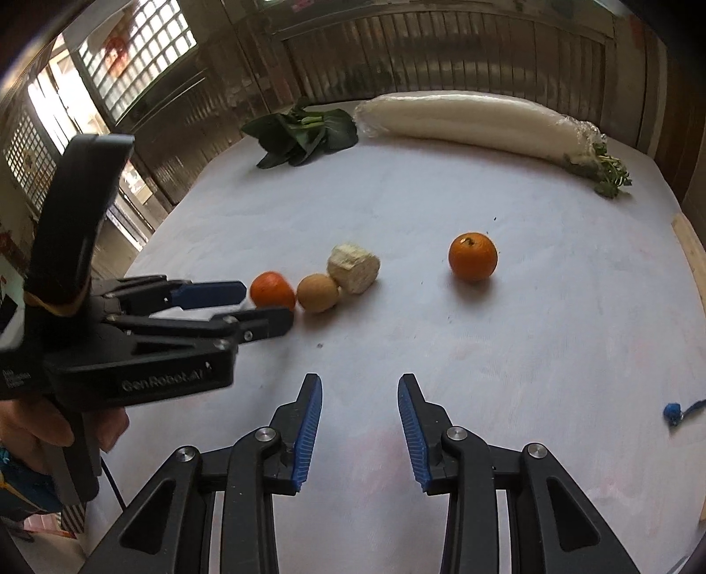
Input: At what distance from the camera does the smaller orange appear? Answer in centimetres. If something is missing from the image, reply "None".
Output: 15.0
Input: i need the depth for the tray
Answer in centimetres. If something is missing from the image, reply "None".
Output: None
